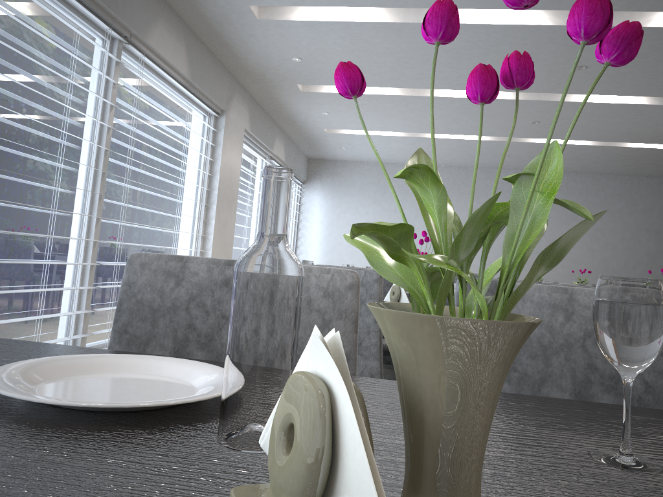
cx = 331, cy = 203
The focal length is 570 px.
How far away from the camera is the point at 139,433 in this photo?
1.34ft

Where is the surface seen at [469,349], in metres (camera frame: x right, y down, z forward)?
(0.06, 0.07, 0.26)

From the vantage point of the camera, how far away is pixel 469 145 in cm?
773

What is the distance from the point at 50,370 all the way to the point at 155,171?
3.99 meters

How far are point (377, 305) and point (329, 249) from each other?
913cm

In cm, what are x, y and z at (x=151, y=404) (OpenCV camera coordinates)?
(-14, 15, 43)

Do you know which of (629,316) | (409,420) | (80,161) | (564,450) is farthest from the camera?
(80,161)

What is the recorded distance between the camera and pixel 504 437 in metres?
0.47

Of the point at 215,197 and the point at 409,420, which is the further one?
the point at 215,197

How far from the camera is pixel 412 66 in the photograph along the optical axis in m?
4.91

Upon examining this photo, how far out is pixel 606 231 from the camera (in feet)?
29.1

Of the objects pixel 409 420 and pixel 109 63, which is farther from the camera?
pixel 109 63

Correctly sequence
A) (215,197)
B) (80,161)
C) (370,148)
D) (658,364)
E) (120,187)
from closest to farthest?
(658,364) < (80,161) < (120,187) < (215,197) < (370,148)

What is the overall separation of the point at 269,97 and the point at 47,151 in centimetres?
332

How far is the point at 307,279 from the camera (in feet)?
2.89

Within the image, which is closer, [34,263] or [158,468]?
[158,468]

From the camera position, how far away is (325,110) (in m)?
6.52

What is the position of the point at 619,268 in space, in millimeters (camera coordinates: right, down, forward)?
(4421, 993, 8774)

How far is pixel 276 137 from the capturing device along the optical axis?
24.1 feet

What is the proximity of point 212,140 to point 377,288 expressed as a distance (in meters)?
4.14

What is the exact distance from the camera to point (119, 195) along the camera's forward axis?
12.7 ft

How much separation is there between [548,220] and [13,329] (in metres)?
7.90

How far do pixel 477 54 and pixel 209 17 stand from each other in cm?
208
